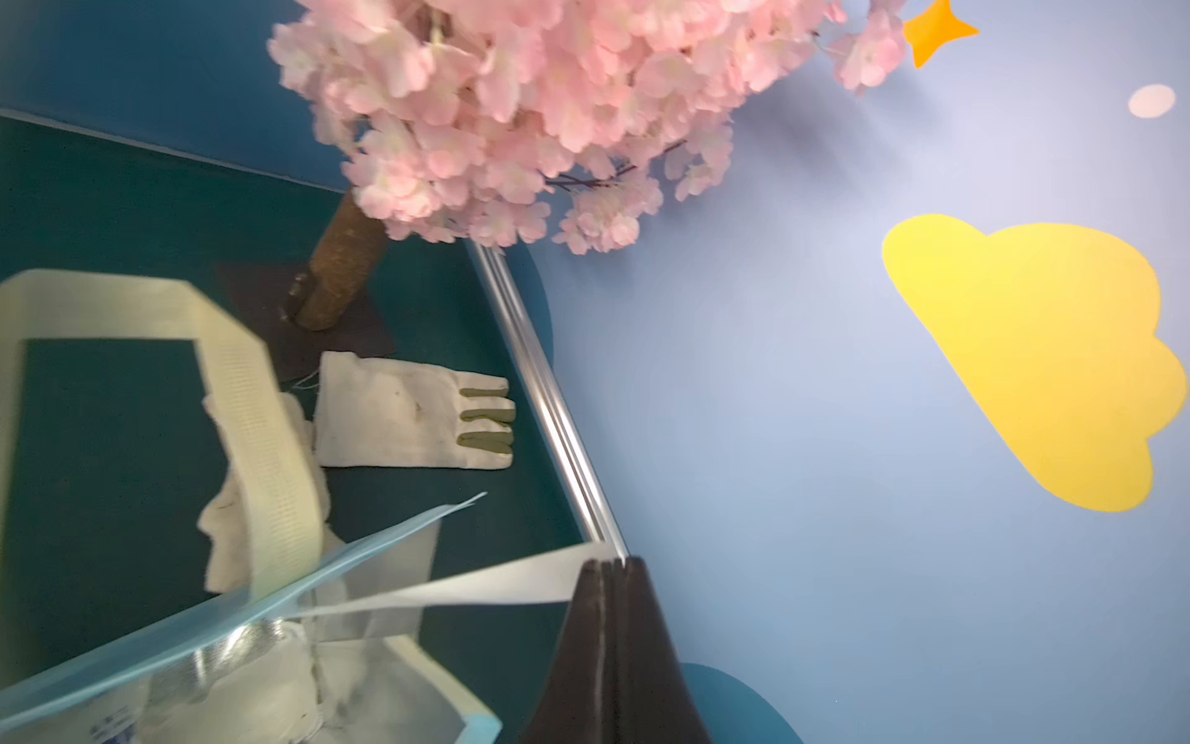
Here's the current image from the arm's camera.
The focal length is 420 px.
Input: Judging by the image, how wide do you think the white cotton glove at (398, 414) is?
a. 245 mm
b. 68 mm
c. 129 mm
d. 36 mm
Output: c.
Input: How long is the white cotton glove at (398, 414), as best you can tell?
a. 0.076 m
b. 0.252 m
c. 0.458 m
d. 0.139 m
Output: b.
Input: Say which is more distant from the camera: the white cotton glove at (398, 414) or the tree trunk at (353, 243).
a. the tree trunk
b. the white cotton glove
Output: b.
